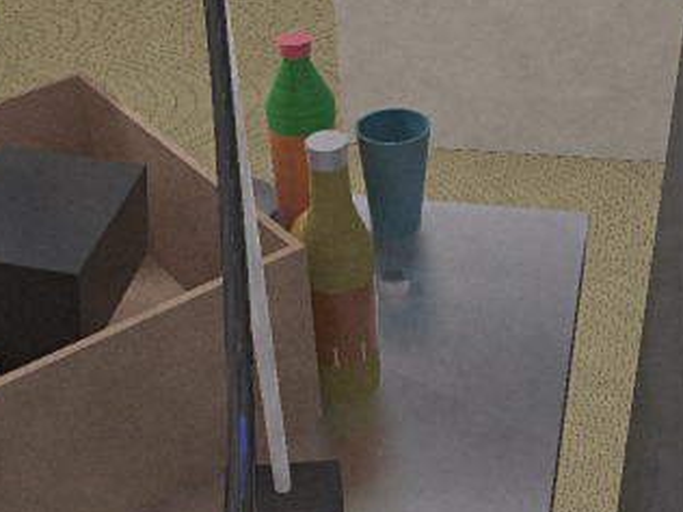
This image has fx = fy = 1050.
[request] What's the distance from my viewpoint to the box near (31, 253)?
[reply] 75.9 cm
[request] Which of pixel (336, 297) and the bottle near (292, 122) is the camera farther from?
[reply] the bottle near (292, 122)
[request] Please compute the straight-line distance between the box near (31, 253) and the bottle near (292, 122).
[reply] 30.6 cm
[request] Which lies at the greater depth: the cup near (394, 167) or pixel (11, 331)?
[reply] the cup near (394, 167)
